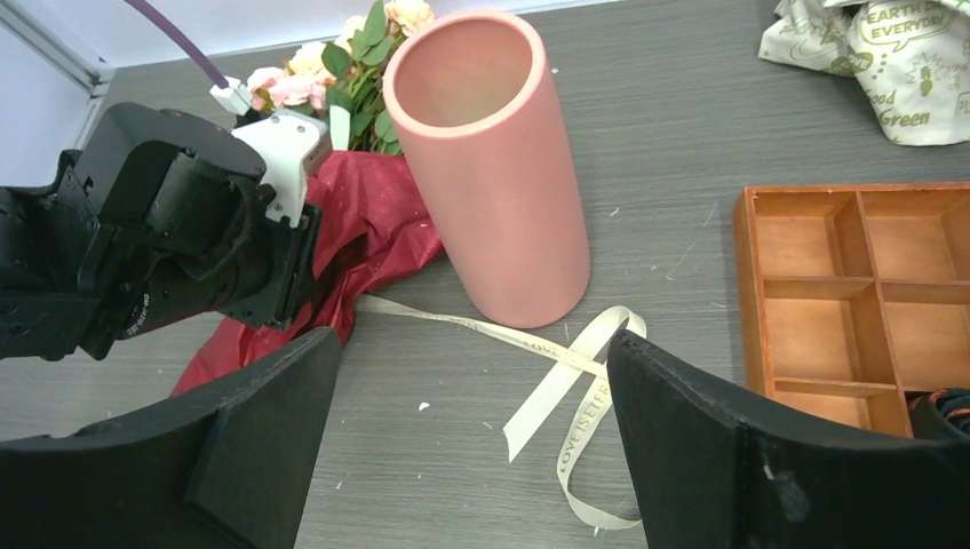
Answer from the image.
The way the vase seen at x=469, y=86 must go, vertically in the frame, to land at the cream ribbon seen at x=574, y=359 is down.
Direction to move the gripper sideways, away from the cream ribbon seen at x=574, y=359: left.
the cream ribbon seen at x=574, y=359 is the destination; in depth from the camera, the vase seen at x=469, y=86 goes farther
